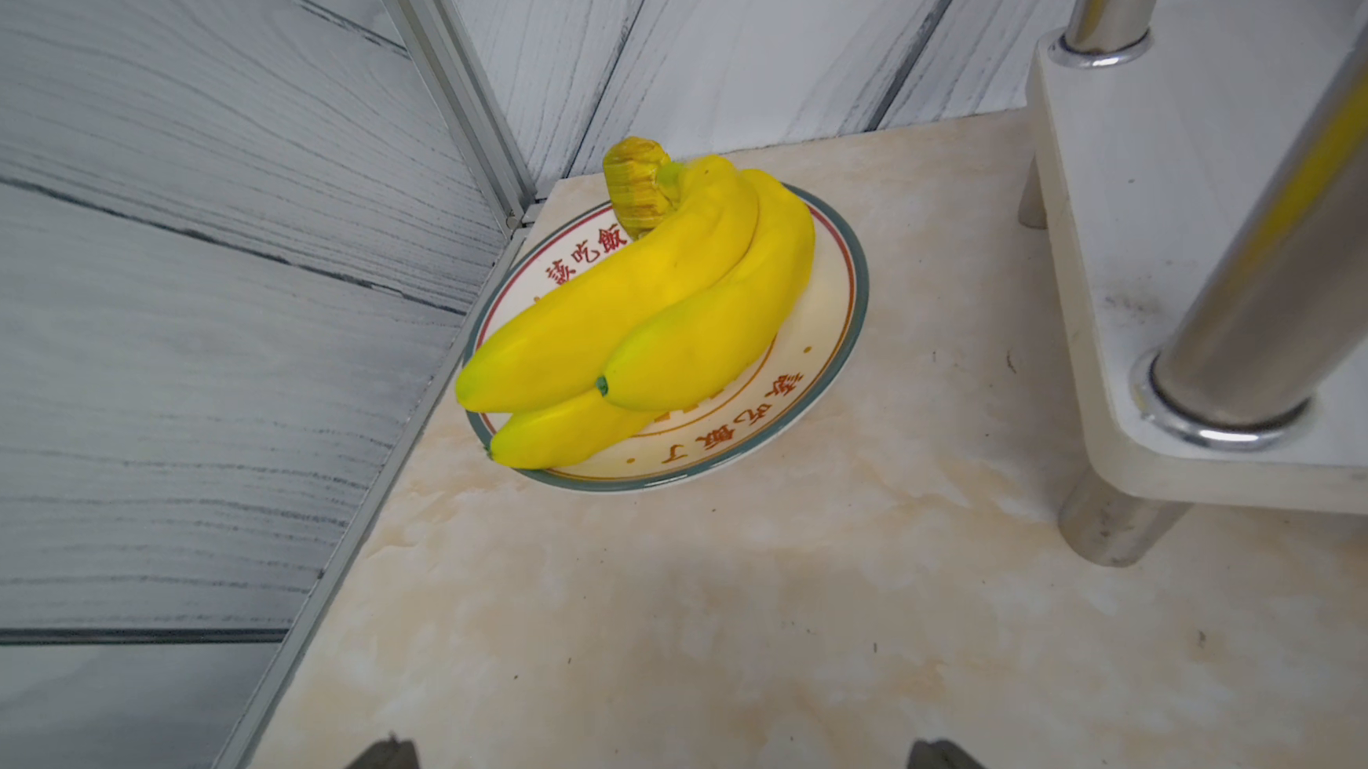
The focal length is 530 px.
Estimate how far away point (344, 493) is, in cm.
31.5
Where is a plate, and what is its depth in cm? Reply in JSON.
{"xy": [698, 439], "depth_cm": 21.8}
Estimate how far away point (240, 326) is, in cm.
27.7
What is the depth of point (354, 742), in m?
0.200
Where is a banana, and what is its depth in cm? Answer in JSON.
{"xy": [687, 351], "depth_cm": 18.5}
